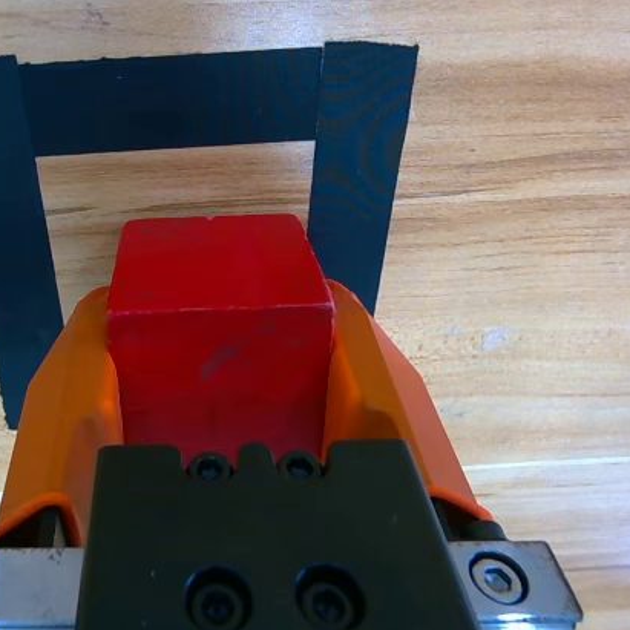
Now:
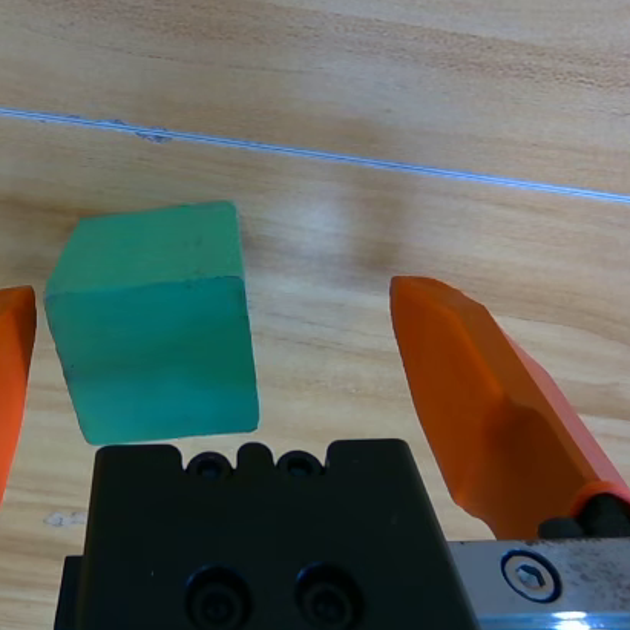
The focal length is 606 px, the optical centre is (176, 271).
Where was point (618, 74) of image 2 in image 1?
out of view
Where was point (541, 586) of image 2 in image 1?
on the gripper
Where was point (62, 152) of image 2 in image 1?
out of view
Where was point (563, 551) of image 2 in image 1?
on the gripper
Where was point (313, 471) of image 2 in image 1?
on the gripper
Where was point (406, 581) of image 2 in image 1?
on the gripper
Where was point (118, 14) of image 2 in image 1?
out of view
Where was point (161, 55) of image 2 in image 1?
out of view
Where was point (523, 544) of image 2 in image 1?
on the gripper
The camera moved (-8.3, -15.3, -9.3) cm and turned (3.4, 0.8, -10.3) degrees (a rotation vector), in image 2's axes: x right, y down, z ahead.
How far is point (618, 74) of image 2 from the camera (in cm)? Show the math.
Match in image 1: out of view, so can't triangulate
Depth ≈ 13.3 cm
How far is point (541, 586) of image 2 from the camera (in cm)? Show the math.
Match in image 1: it moves with the camera, so can't triangulate
Depth ≈ 6.7 cm
